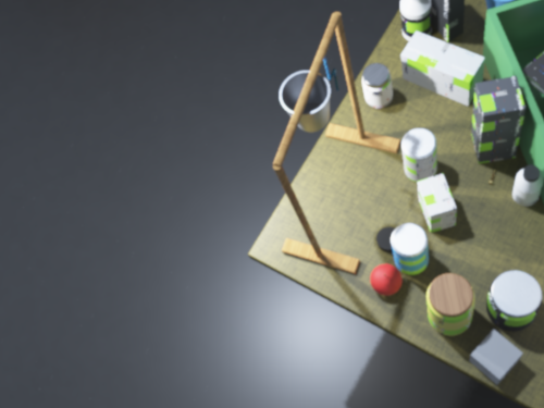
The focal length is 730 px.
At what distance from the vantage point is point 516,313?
1.262 m

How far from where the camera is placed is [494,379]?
4.285 ft

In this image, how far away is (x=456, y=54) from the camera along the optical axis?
1495 mm

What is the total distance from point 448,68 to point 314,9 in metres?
1.241

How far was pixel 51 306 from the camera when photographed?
2.403 metres

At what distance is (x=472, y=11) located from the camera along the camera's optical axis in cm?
163.7

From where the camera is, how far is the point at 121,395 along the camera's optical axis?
2.237m

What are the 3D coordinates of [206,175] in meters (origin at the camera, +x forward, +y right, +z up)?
(2.466, -0.224, 0.096)

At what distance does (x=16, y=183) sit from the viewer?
261.9cm

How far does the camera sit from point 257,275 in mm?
2291

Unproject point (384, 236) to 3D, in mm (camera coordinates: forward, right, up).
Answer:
(1458, 225, -65)

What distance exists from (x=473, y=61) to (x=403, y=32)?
0.722ft

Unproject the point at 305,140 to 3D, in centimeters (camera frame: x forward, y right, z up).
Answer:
(243.7, 11.1, 21.2)

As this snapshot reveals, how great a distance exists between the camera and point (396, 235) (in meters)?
1.349
